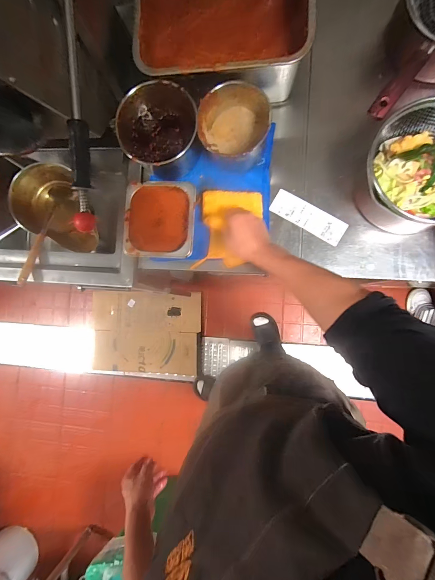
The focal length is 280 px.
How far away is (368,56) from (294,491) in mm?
835

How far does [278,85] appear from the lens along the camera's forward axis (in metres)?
0.62

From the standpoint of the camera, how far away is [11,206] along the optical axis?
0.78 meters

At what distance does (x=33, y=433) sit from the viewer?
1.69 meters

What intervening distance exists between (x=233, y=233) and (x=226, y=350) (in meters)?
1.01

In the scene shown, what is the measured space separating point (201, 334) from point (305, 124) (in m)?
1.08

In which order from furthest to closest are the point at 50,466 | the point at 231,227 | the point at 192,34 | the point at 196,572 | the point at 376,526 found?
the point at 50,466
the point at 192,34
the point at 231,227
the point at 196,572
the point at 376,526

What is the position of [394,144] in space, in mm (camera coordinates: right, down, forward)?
(349, -287, 549)

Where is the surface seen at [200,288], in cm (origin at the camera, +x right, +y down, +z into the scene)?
(-9.3, -0.6, 148.2)

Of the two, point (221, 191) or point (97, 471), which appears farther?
point (97, 471)

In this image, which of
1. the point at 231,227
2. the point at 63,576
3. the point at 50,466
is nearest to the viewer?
the point at 231,227

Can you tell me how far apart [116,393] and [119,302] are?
54.0cm

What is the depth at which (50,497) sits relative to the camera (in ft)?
5.37

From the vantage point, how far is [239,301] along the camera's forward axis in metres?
1.47

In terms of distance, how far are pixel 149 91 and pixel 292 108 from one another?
1.105 feet

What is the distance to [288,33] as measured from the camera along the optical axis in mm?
622

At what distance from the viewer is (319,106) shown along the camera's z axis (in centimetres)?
64.8

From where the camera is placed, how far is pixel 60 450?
5.502 ft

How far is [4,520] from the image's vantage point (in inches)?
61.50

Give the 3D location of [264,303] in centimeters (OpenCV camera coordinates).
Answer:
(24.3, 6.8, 143.7)

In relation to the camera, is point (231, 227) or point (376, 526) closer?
point (376, 526)

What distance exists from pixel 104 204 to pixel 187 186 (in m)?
0.38
